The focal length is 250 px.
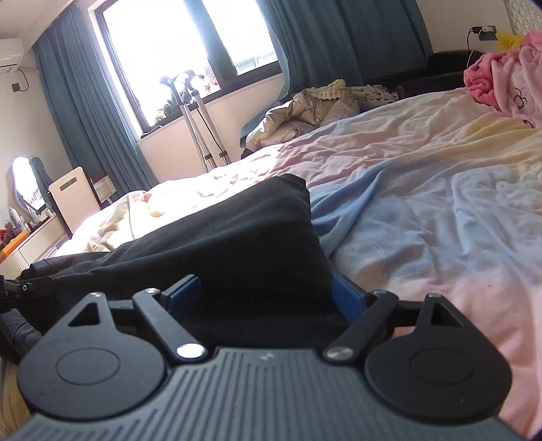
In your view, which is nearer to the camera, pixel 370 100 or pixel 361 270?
pixel 361 270

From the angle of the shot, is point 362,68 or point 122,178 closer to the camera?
point 362,68

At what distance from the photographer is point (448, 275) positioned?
0.529 feet

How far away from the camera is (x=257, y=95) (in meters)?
1.614

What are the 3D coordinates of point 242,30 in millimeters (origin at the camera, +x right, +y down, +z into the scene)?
(-168, -1394, 1491)

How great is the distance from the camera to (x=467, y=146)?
1.009 feet

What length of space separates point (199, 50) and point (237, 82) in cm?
44.6

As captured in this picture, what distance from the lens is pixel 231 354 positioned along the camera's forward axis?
0.055 metres

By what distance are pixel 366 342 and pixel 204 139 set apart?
1.702 m

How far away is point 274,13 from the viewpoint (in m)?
1.242

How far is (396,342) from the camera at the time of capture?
0.180 ft

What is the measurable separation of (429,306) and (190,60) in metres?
2.114

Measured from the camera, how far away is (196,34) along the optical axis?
1.528 m

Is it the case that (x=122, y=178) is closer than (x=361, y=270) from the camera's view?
No

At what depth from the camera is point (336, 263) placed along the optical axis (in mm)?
211

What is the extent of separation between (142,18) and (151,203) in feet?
6.486

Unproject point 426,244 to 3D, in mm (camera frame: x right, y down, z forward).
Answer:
(149, 24, 198)
